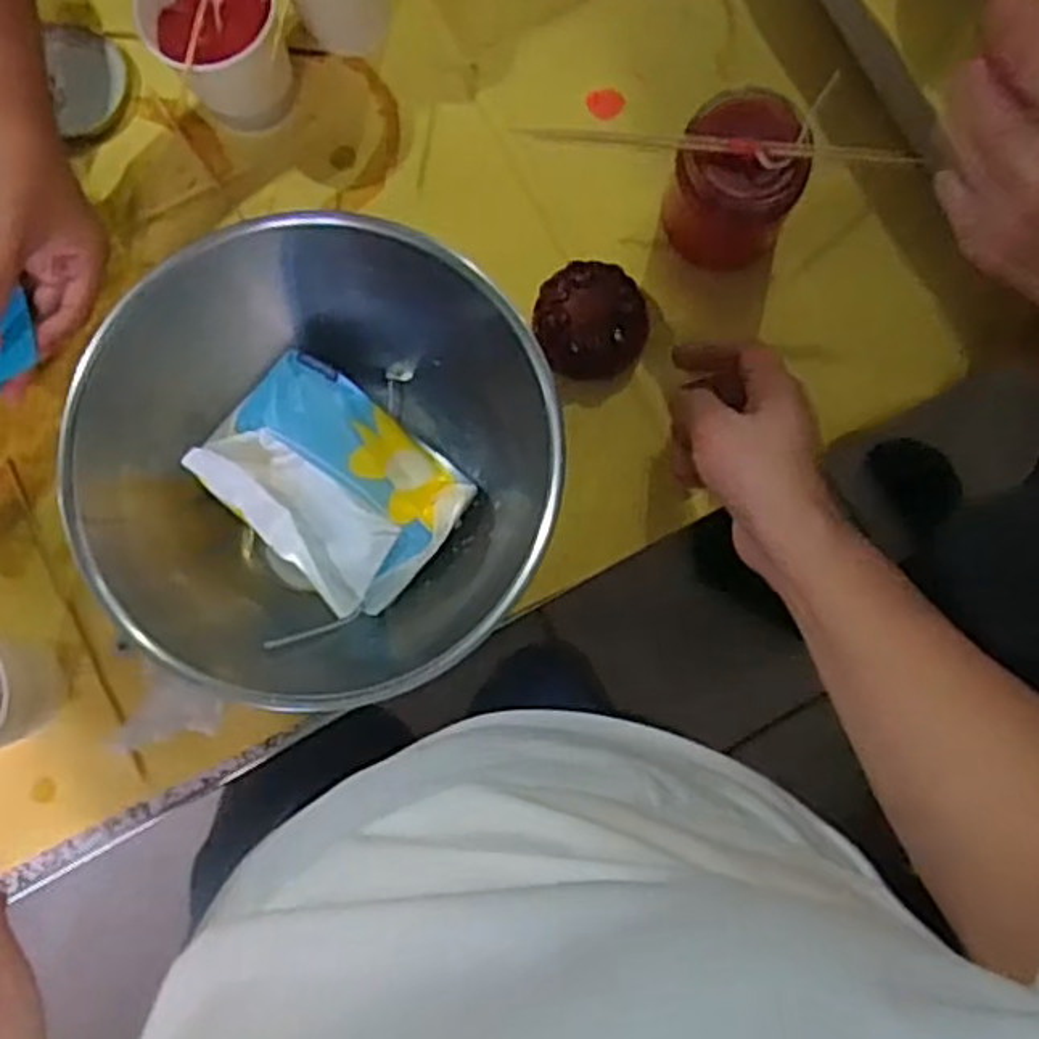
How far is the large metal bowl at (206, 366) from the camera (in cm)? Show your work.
Endpoints: (57, 463), (564, 463)
Actual span ~ 27.0 cm
Span in the image = 564 - 57 = 507 px
Focal length ~ 980 px
Distance from the camera = focal length * actual span / span in the image = 980 * 27.0 / 507 = 52.2 cm
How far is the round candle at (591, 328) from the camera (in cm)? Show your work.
Endpoints: (591, 260), (591, 382)
Actual span ~ 7.0 cm
Span in the image = 382 - 260 = 122 px
Distance from the camera = focal length * actual span / span in the image = 980 * 7.0 / 122 = 56.2 cm
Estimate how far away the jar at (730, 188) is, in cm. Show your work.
Endpoints: (737, 88), (737, 270)
Actual span ~ 9.8 cm
Span in the image = 270 - 88 = 182 px
Distance from the camera = focal length * actual span / span in the image = 980 * 9.8 / 182 = 52.8 cm
